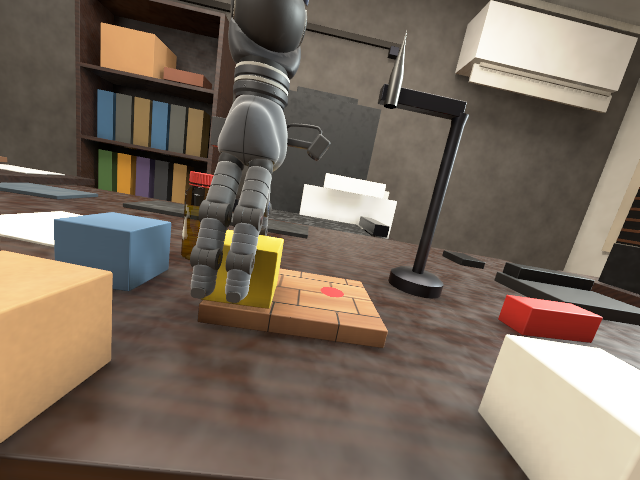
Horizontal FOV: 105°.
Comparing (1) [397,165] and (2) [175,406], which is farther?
(1) [397,165]

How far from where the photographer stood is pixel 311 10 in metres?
2.228

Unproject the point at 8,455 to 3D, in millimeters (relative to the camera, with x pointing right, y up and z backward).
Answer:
(-169, -117, -133)

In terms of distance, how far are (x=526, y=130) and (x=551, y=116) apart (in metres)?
0.276

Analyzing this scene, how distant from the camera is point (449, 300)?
50.1 centimetres

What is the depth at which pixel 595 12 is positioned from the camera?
90.19 inches

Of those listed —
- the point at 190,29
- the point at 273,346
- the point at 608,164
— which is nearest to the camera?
the point at 273,346

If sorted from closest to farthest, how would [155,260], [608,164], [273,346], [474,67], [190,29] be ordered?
[273,346], [155,260], [190,29], [474,67], [608,164]

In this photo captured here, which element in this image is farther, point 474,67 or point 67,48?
point 67,48

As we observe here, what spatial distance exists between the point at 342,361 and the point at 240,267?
0.478ft

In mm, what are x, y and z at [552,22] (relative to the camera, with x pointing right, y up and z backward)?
(1939, 1814, -2037)

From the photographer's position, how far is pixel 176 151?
188.2cm

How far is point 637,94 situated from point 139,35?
14.677 feet

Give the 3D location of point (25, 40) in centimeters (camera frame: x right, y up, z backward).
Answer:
(-264.2, 179.0, -219.1)

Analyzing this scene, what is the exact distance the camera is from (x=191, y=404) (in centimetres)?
18.0

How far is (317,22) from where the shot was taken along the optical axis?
2.249 m

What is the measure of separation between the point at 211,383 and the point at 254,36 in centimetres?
32.8

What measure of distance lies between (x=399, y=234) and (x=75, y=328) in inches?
107.40

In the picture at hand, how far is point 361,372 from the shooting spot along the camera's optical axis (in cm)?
24.6

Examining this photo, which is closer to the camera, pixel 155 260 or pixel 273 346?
pixel 273 346

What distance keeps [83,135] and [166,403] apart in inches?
94.69

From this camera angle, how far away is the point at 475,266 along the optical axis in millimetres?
892

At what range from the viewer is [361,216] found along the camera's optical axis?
185.8 centimetres
